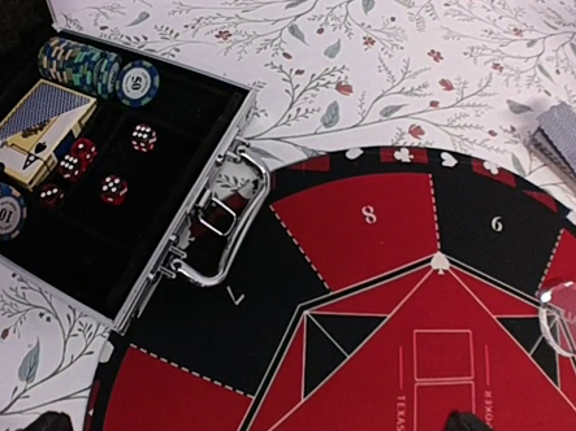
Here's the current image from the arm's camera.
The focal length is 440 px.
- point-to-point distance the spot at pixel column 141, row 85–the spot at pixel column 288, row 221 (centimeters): 16.3
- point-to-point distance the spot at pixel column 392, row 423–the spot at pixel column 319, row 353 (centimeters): 6.9
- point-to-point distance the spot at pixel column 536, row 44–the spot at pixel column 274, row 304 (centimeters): 43.5
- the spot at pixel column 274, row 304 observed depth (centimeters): 29.2
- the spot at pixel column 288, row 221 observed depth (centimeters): 31.9
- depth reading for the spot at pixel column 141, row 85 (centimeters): 33.6
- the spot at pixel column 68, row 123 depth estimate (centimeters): 30.8
